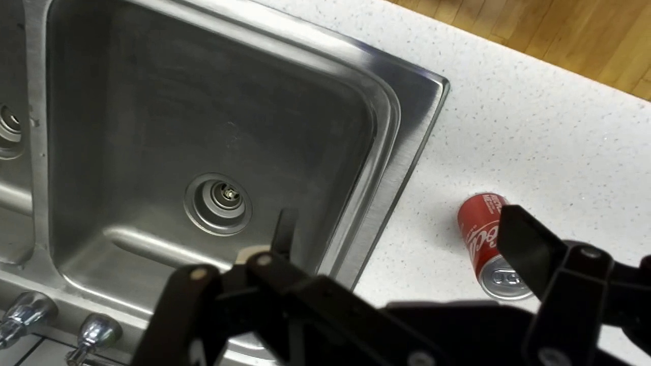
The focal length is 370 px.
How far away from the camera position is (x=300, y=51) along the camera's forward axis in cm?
37.9

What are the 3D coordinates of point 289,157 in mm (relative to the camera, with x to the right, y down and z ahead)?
(-55, -37, 535)

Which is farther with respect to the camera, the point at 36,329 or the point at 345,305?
the point at 36,329

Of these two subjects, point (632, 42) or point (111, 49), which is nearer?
point (111, 49)

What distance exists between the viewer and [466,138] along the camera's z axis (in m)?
0.376

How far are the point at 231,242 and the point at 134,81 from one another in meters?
0.278

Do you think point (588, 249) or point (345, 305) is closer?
point (345, 305)

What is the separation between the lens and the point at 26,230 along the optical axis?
0.585m

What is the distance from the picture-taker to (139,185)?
58.4 cm

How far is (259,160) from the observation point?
0.546 m

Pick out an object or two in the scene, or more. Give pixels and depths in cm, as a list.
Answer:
- can (475, 224): 36.3 cm

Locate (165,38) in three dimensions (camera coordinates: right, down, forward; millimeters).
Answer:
(-209, -187, 481)

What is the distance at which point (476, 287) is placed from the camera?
17.72 inches

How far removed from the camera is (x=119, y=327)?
1.772 ft

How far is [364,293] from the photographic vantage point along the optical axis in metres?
0.473

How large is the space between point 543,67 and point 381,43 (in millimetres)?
149

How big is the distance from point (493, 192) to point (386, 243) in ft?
0.423

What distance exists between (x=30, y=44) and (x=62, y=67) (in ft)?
0.114
